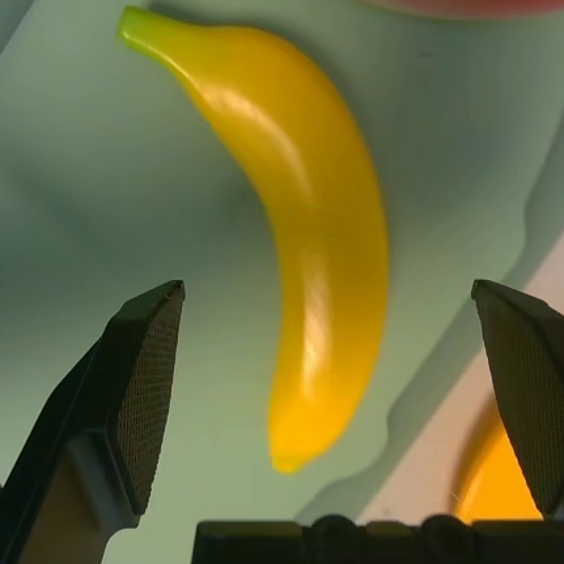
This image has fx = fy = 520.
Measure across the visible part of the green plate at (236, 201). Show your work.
True size ≈ 19.9 cm
Edge pixels: (8, 46), (465, 357)
Size in pixels = √((465 − 8)² + (357 − 46)²) = 553 px
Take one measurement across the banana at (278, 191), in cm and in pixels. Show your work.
True size ≈ 13.3 cm
Edge pixels: (220, 26), (355, 408)
Size in pixels = √((355 − 220)² + (408 − 26)²) = 405 px
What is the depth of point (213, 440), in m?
0.20
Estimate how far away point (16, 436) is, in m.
0.18
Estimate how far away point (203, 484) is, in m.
0.20
